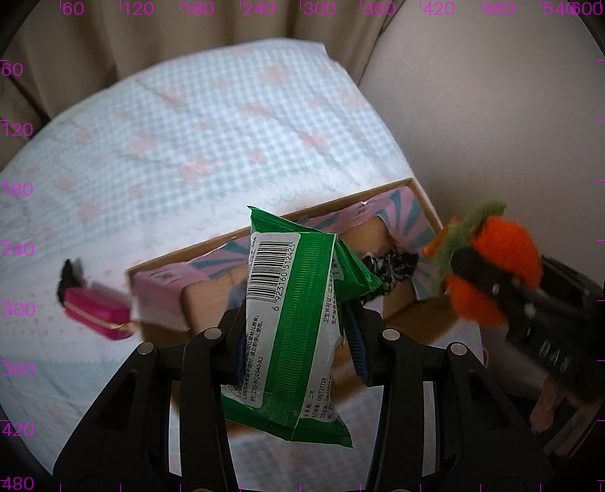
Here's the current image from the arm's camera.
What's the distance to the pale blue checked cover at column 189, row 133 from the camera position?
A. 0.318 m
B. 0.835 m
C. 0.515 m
A
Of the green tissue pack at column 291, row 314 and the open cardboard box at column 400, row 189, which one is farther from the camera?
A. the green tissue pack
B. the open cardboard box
B
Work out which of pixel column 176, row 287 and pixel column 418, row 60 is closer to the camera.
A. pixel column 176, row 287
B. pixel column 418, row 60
A
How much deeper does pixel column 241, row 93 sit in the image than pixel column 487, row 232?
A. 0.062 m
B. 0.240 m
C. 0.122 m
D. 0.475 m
B
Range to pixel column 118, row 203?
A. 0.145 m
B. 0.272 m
B
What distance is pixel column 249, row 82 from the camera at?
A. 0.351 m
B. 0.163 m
A
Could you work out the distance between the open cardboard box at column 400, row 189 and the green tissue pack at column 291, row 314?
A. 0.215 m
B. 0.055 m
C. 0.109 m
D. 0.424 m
A
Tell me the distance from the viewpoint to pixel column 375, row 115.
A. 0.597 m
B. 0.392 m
B
